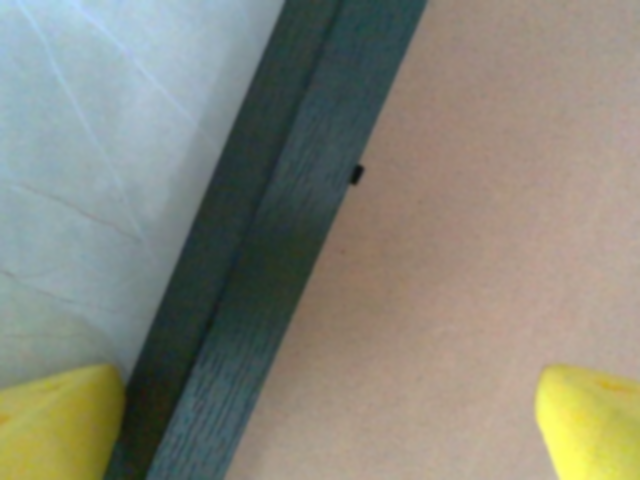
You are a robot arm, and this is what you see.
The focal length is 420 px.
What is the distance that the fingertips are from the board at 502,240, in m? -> It measures 0.103 m.
